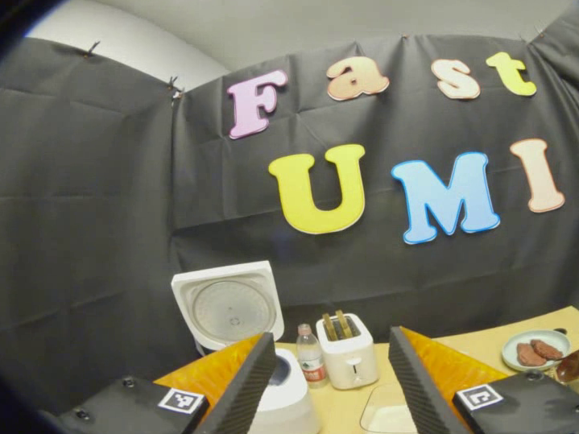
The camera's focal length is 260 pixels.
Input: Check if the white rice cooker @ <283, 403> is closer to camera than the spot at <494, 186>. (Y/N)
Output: Y
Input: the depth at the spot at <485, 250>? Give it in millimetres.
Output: 674mm
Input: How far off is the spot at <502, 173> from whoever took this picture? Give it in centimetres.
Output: 65cm
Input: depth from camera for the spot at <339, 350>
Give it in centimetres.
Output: 53cm
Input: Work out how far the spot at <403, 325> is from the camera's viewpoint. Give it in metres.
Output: 0.79m
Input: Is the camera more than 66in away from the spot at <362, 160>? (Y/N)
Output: N
